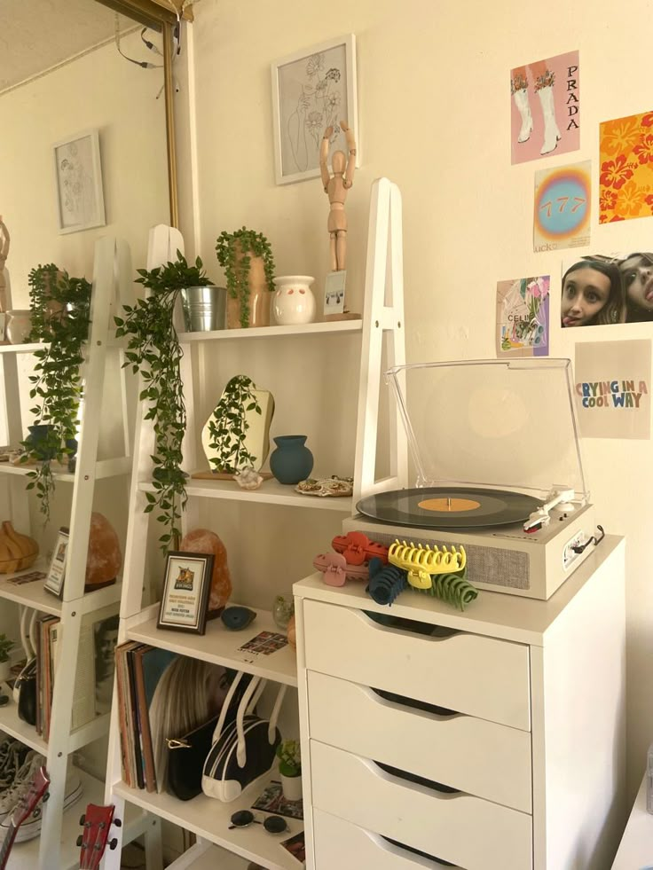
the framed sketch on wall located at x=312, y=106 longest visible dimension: 1 foot
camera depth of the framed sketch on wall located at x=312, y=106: 6 feet
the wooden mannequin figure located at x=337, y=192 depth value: 6 feet
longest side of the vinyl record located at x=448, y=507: 1 foot
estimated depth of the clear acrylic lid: 6 feet
